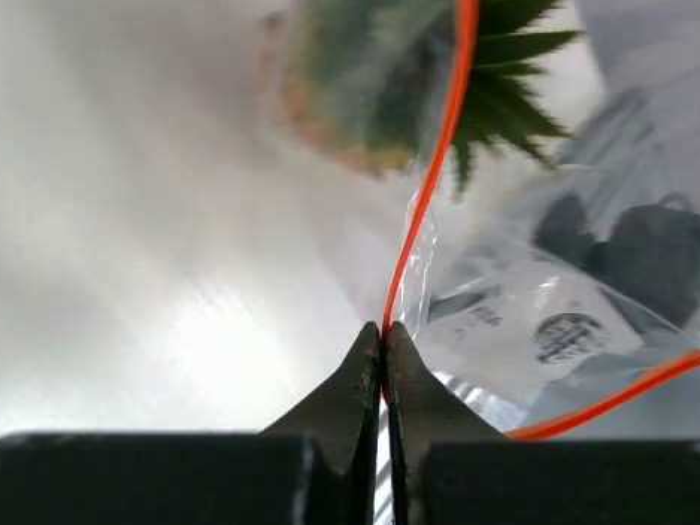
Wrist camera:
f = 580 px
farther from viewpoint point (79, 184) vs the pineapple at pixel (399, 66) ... Point (79, 184).
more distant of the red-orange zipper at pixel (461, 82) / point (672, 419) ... Point (672, 419).
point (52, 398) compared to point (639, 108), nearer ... Point (52, 398).
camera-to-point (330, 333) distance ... 14.7 in.
